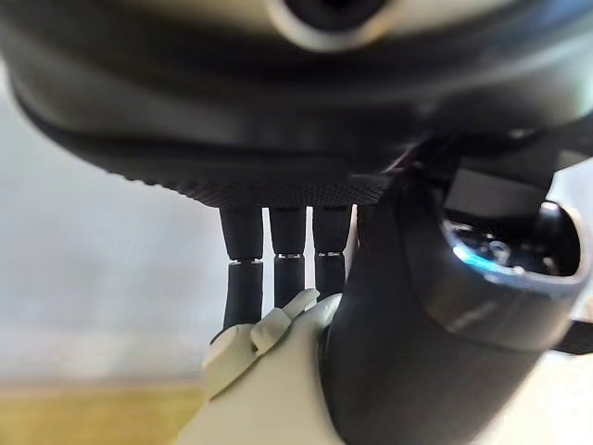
The point at (370,45) is how far from the camera, in cm? A rough figure will do. Write numbers in words.
Answer: four centimetres
Which is closer to where the photo was taken from, the point at (350,256) or the point at (395,198)?
Answer: the point at (395,198)
How far does the camera sit from the point at (237,103), in cm? A rough figure will do. Write numbers in words.
Answer: five centimetres
How much distance separates the camera from the point at (249,428), in cm? A rough figure will do. Write numbers in words.
Answer: eight centimetres
What's the spatial distance between the point at (350,256) and the point at (310,130), in cm? A rough figure will do. Write numbers in words.
Answer: seven centimetres
Judge whether the point at (310,130) lies more than 6.7 centimetres away from the camera. Answer yes or no.
Answer: no
I'd like the distance from the camera to the point at (396,317). In cm, please. A rough figure will do. Write numbers in words.
Answer: six centimetres
what is distance between the point at (249,428) and the point at (396,317)
In cm, please. A rough figure will do. Write numbers in words.
Answer: six centimetres
